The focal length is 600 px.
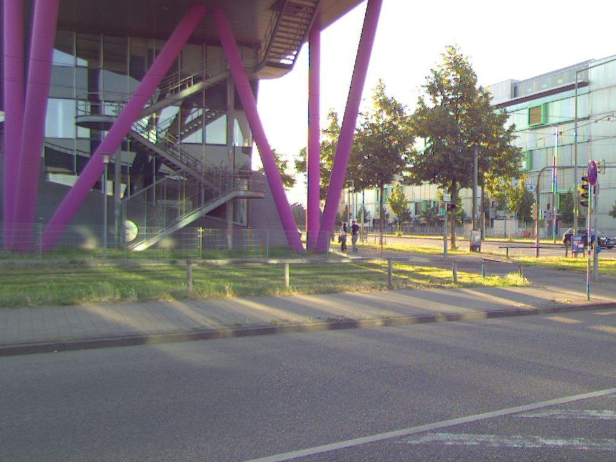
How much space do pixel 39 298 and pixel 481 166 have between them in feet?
100

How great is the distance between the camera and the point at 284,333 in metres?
9.32

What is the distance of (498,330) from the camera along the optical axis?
29.6 ft

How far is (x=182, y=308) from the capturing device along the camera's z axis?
11146 mm

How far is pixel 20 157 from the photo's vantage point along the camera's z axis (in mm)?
25692

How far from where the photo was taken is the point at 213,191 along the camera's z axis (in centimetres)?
3364

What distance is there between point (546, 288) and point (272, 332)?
26.8ft

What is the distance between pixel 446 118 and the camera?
3686 centimetres

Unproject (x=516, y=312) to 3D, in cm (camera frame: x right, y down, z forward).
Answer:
(408, 155, 1117)

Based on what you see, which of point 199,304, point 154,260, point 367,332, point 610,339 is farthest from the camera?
point 154,260

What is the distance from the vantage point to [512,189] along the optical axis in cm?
5609

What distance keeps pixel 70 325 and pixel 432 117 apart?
30.2 metres

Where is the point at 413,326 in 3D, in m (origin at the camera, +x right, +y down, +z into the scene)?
(1.74, 1.51, 9.64)

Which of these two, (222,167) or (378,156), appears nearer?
(222,167)

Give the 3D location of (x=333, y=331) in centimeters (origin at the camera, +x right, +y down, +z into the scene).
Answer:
(42, 149, 928)

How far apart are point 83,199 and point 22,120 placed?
35.8 feet

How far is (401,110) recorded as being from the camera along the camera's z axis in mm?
48337

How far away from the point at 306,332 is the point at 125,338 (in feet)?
8.34

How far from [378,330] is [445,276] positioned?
8.41 m

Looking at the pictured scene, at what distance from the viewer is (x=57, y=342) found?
8.59 metres

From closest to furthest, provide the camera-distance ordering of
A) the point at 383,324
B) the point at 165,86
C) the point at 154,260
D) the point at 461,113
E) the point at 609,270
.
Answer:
the point at 383,324 < the point at 609,270 < the point at 154,260 < the point at 165,86 < the point at 461,113

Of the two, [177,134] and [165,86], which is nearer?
[165,86]

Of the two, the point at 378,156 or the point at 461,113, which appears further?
the point at 378,156
